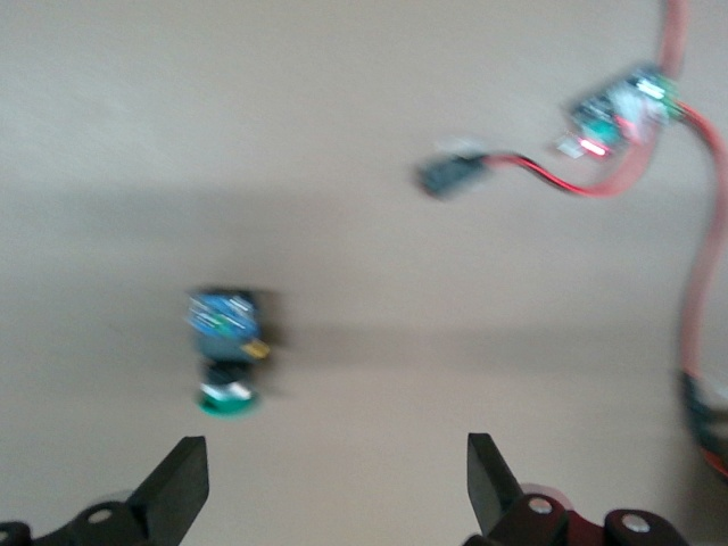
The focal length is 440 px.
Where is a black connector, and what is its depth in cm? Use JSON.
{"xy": [446, 175], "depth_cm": 25.6}
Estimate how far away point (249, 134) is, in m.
0.263
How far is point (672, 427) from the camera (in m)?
0.307
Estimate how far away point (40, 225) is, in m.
0.278
